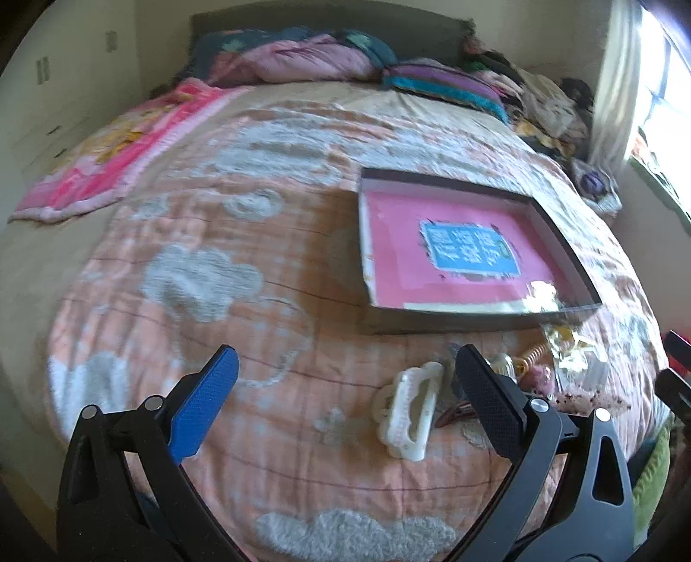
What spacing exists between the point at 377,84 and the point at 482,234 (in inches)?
43.89

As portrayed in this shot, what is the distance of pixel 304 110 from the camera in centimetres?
59.0

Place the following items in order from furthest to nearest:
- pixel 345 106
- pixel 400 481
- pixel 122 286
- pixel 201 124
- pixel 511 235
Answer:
pixel 345 106 > pixel 201 124 > pixel 511 235 > pixel 122 286 > pixel 400 481

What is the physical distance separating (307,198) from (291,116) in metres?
0.364

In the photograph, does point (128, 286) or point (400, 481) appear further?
point (128, 286)

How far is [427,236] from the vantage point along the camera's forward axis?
1.006 feet

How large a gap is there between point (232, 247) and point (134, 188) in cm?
30.3

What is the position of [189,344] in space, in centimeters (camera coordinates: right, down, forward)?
(-13.6, 6.0, 19.8)

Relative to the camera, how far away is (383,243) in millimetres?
294

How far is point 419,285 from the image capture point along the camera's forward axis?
0.846 ft

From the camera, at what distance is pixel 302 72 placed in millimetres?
944

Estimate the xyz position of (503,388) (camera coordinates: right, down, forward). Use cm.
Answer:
(5.5, 3.9, 7.4)

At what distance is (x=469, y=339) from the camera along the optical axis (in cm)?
22.3

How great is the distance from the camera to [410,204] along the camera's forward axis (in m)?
0.348

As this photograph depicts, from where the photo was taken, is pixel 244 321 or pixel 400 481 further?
pixel 244 321

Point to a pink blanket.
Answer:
[112, 160]

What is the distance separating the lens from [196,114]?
0.601 m

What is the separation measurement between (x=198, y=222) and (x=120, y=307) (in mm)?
146
